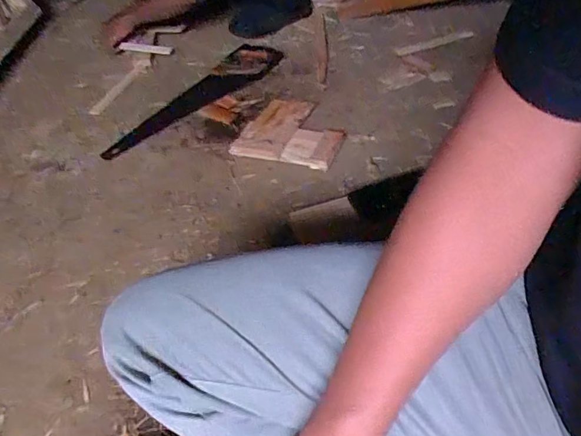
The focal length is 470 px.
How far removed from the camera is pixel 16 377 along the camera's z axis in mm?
665

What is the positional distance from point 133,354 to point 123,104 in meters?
1.078

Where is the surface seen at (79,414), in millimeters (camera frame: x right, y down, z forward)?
(-280, 261, 625)

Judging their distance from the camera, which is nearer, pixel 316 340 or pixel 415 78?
pixel 316 340

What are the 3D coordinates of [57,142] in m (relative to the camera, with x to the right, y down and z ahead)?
(-0.517, -0.166, 1.042)

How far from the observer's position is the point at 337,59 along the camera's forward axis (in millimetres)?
1179

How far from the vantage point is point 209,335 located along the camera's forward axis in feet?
1.270

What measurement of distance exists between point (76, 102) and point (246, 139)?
549mm

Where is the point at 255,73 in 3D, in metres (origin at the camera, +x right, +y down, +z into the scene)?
(-0.090, -0.369, 1.199)

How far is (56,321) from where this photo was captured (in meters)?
0.727

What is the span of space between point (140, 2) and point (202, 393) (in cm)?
106.3

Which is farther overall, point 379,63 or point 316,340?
point 379,63

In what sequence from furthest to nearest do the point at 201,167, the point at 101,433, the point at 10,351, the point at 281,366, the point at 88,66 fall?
1. the point at 88,66
2. the point at 201,167
3. the point at 10,351
4. the point at 101,433
5. the point at 281,366

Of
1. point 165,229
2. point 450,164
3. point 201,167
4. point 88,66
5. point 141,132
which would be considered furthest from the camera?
point 88,66

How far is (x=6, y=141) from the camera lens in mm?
1040

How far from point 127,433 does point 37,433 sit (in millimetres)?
116

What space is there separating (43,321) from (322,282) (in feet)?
1.765

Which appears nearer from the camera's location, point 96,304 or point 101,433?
point 101,433

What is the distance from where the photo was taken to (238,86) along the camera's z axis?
3.809ft

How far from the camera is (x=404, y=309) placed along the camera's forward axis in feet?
0.949

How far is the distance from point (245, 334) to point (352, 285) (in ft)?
0.319

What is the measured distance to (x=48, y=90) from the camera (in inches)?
45.99

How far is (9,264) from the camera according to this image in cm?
81.3
